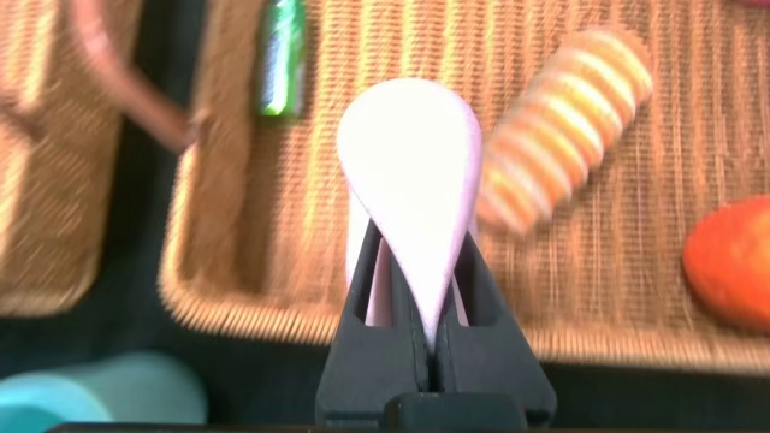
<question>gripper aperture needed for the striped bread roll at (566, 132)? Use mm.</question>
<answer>64</answer>
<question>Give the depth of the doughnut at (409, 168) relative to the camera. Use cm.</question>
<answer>9.6</answer>
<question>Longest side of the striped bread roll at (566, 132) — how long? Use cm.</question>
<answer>14.0</answer>
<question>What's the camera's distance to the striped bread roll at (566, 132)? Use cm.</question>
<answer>22.6</answer>
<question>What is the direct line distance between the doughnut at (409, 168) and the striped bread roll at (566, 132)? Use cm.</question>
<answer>16.9</answer>
